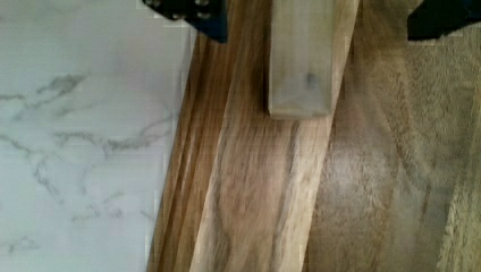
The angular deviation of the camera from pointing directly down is 7°.
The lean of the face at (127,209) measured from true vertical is 90°.
